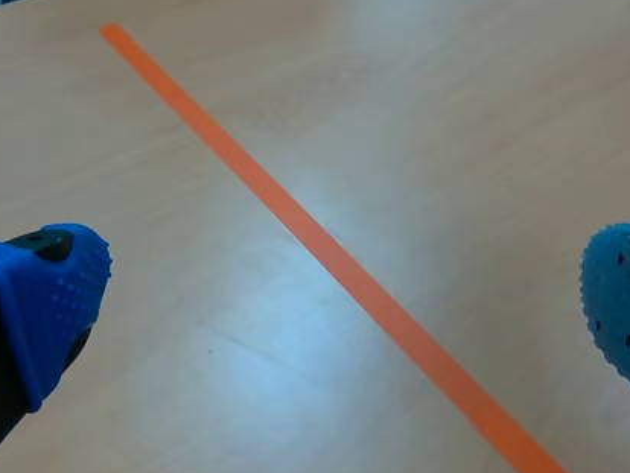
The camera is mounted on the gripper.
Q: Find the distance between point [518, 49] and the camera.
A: Measured from the camera, point [518, 49] is 555mm away.
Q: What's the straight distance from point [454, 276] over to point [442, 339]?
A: The vector from point [454, 276] to point [442, 339] has a length of 48mm.
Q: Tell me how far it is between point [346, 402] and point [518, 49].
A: The direct distance between point [346, 402] and point [518, 49] works out to 386mm.
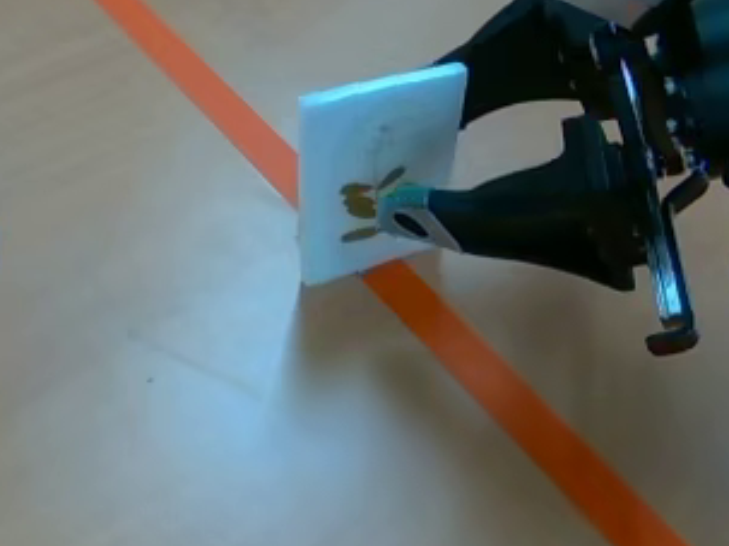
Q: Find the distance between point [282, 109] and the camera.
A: Measured from the camera, point [282, 109] is 428mm away.
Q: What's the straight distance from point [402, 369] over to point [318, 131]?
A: The vector from point [402, 369] to point [318, 131] has a length of 98mm.
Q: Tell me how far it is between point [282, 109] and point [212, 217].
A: The direct distance between point [282, 109] and point [212, 217] works out to 69mm.
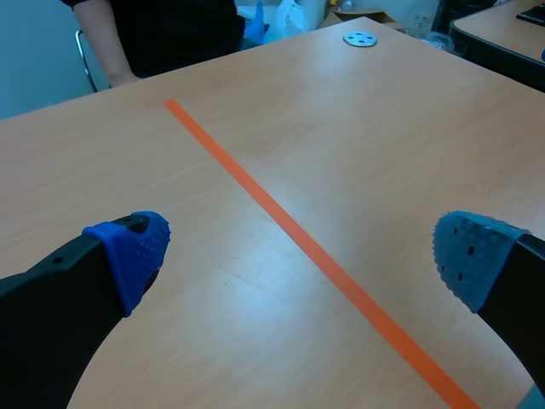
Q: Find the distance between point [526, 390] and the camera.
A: Measured from the camera, point [526, 390] is 288mm away.
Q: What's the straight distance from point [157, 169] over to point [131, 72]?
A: The vector from point [157, 169] to point [131, 72] has a length of 541mm.
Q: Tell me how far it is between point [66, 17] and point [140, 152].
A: The direct distance between point [66, 17] and point [140, 152] works out to 675mm.
